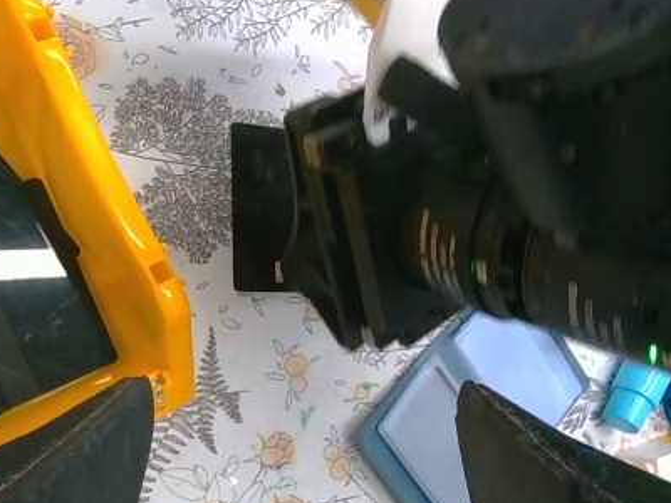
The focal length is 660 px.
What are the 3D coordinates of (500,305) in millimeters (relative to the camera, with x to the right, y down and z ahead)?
(51, 17, 205)

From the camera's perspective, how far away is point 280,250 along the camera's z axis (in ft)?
1.11

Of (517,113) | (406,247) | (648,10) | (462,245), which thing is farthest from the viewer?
(406,247)

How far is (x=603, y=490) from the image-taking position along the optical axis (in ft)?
0.27

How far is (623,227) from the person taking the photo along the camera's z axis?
145 mm

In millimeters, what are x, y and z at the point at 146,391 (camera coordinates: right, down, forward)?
(-42, 31, 142)

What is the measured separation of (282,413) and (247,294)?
63mm

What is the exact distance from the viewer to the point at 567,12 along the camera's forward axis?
0.12 meters

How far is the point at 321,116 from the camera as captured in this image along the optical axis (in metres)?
0.23

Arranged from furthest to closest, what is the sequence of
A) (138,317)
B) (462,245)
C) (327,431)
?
(327,431)
(138,317)
(462,245)

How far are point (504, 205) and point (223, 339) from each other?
16.9 cm

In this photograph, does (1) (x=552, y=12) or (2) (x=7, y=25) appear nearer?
(1) (x=552, y=12)

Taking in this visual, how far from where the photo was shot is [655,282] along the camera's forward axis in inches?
6.41

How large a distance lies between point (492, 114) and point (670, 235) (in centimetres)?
5.1

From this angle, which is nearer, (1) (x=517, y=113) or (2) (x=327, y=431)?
(1) (x=517, y=113)

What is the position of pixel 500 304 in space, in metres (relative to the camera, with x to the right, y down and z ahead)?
(0.051, 0.017, 0.204)

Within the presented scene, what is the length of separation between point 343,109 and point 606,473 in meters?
0.16

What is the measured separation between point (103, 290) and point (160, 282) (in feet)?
0.21

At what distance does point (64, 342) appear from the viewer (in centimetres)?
27.2

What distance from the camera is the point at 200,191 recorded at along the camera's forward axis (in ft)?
1.06

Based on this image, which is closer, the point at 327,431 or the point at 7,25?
the point at 7,25

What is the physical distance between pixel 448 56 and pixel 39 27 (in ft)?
0.49

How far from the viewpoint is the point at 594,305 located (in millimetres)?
177
